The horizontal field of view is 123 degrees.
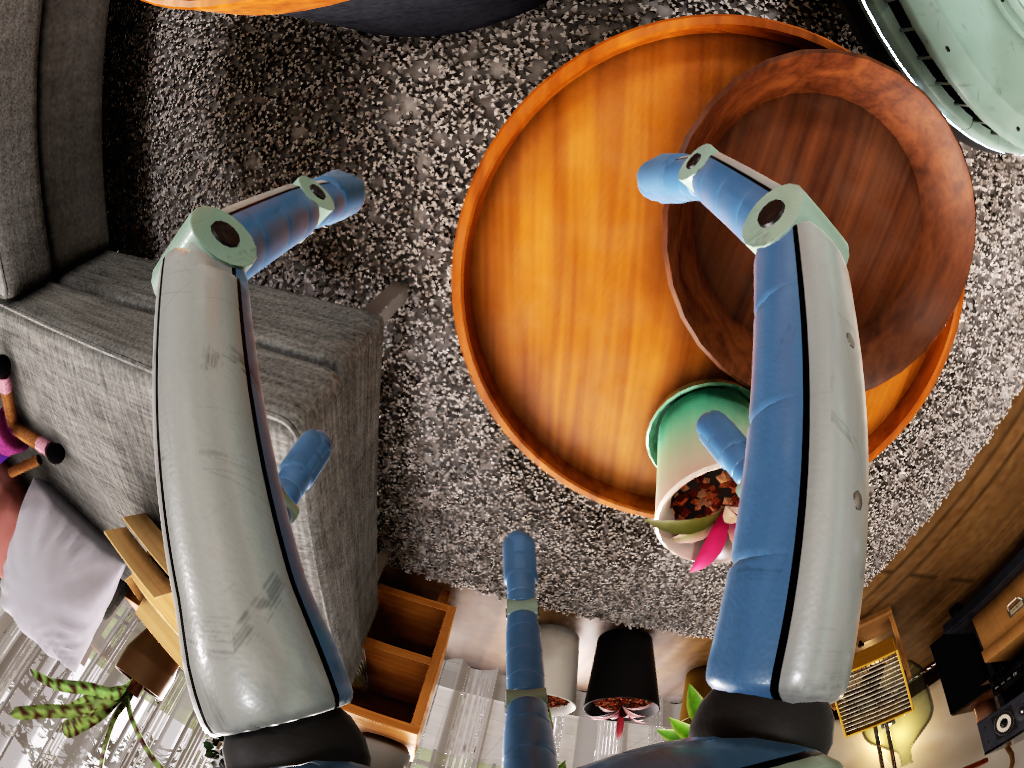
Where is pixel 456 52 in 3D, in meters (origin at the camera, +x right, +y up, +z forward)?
(-0.075, 0.447, 0.535)

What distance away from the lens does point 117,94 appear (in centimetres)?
60.0

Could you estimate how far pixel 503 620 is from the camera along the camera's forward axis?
1.233 m

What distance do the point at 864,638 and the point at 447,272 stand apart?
158.0 cm

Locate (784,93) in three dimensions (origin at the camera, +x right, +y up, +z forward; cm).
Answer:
(19.4, 20.7, 25.7)

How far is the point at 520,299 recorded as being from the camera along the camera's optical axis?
1.290ft

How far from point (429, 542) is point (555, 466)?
2.374 ft

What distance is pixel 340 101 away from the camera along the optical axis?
0.587m

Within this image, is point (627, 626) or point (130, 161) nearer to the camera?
point (130, 161)

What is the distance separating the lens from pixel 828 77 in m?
0.229

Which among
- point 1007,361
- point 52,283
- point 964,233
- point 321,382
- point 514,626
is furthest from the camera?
point 1007,361

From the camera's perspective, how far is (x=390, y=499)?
1.006 m

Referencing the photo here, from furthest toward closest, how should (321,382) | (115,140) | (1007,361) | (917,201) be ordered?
(115,140), (1007,361), (321,382), (917,201)

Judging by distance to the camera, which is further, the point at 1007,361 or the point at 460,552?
the point at 460,552

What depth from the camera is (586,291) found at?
1.244 ft

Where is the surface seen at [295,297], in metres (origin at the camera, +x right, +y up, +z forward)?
(-0.293, 0.117, 0.593)

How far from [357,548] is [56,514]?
2.097ft

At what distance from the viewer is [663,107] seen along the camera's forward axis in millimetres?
292

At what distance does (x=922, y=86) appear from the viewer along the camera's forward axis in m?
0.288

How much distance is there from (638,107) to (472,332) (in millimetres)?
227

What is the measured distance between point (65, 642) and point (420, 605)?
871 mm

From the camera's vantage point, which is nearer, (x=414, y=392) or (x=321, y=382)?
(x=321, y=382)

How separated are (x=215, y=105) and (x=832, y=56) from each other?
0.862 m
